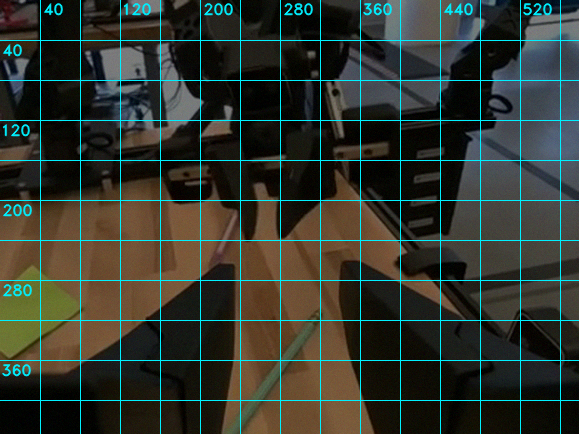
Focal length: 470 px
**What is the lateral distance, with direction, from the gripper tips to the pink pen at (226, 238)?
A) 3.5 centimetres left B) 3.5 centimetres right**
A

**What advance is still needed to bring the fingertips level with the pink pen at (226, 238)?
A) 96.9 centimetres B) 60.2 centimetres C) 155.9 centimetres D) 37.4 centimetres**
D

